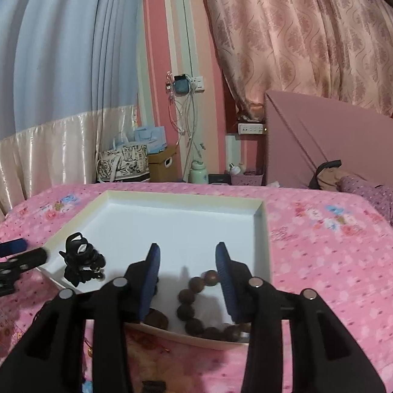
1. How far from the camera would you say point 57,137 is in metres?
around 0.540 metres
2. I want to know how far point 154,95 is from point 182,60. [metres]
around 0.279 metres
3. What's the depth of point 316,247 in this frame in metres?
around 0.224 metres
